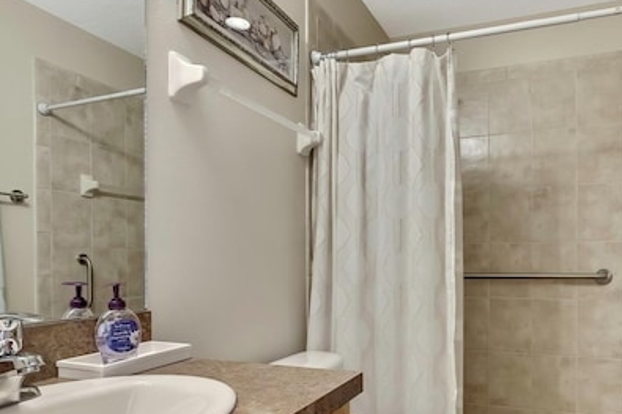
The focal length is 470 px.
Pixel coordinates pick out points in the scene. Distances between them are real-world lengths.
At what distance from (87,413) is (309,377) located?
365 mm

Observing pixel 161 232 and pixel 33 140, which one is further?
pixel 161 232

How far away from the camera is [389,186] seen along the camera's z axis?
5.56 feet

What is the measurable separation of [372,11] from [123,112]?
1.75m

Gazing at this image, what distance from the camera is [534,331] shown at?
7.48 feet

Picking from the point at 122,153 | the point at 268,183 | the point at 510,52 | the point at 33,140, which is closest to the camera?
the point at 33,140

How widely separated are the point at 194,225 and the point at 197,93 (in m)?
0.35

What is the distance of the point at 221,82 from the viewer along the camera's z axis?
1.36 metres

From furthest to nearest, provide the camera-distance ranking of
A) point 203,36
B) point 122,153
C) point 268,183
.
1. point 268,183
2. point 203,36
3. point 122,153

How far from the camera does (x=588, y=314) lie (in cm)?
218

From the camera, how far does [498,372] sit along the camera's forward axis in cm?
234

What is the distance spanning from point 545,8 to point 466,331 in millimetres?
1767

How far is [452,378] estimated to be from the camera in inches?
59.9

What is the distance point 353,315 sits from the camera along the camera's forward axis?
65.5 inches

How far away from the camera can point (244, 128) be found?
1496 millimetres

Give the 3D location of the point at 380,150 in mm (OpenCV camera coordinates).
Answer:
(261, -206, 1727)

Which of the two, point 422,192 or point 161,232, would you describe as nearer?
point 161,232

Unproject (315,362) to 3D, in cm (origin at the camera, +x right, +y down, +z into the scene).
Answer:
(2, 49, 146)

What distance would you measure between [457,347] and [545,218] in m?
1.12

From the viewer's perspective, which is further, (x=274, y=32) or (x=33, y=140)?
(x=274, y=32)

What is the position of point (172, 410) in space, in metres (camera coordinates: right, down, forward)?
(-0.22, 0.33, 0.79)

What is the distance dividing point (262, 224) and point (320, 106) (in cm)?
55

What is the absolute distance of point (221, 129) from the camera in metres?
1.40
